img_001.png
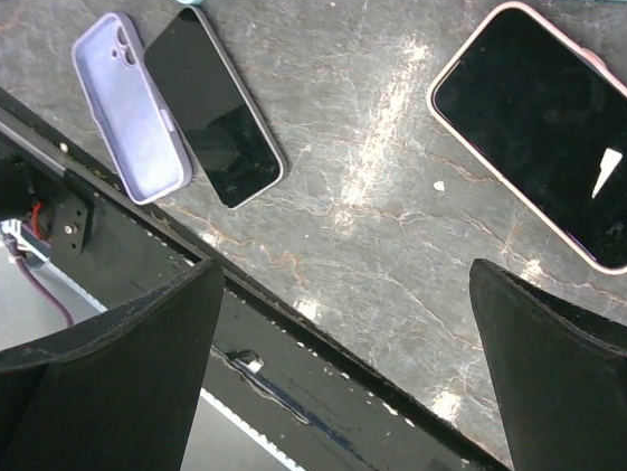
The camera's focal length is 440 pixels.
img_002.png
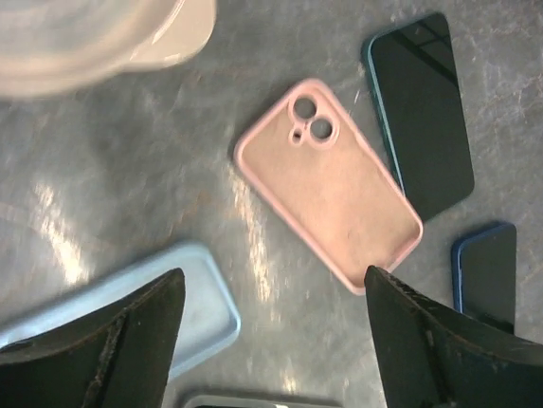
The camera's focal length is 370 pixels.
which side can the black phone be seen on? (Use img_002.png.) right
